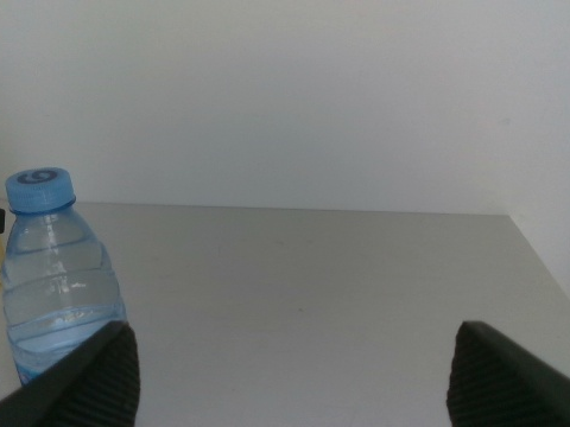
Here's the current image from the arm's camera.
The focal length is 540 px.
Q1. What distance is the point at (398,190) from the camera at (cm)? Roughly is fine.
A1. 65

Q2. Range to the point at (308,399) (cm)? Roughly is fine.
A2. 36

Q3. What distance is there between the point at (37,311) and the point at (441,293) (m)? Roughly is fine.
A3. 0.34

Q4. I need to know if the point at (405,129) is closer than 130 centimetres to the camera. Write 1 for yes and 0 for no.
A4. 1

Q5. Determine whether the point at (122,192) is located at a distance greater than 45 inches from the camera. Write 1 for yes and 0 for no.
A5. 0

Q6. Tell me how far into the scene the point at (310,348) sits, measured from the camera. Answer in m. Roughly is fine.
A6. 0.41

